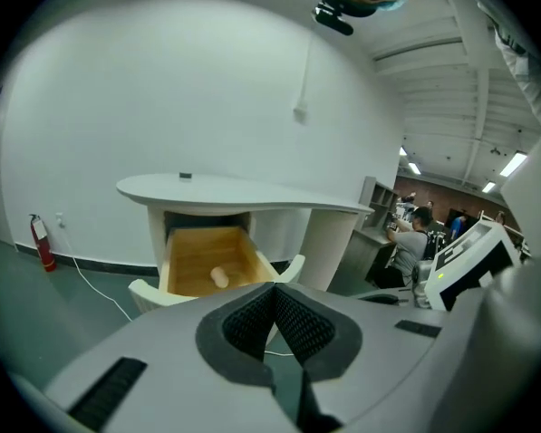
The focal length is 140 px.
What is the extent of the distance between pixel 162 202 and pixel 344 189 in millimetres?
1416

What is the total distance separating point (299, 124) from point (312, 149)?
0.696 feet

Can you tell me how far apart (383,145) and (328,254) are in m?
1.65

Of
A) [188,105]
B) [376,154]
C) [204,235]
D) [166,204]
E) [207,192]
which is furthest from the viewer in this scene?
[376,154]

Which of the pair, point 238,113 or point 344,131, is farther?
point 344,131

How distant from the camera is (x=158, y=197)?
0.20m

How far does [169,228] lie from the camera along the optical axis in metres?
0.34

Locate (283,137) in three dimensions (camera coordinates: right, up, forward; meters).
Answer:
(0.084, 0.535, 0.844)

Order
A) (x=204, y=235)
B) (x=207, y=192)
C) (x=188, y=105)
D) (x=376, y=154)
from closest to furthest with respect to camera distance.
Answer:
(x=207, y=192) → (x=204, y=235) → (x=188, y=105) → (x=376, y=154)

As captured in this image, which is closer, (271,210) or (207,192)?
(207,192)

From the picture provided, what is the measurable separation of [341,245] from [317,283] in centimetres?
28.9

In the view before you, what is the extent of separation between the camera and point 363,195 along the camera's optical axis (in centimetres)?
135.6

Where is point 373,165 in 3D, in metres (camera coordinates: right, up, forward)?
(1.215, 0.606, 1.330)

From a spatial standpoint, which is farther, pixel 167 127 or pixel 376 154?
pixel 376 154

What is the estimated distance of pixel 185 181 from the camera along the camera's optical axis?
0.41m

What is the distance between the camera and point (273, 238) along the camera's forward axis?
3.530 feet

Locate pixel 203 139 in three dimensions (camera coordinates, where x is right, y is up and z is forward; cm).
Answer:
(-38.0, 43.3, 67.3)

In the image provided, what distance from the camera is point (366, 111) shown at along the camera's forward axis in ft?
3.38

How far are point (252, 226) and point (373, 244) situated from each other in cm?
138.8

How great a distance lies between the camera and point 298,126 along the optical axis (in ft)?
2.80

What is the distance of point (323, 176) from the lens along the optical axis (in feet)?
3.58

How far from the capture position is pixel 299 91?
0.76 m

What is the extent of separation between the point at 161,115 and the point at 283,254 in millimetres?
1303
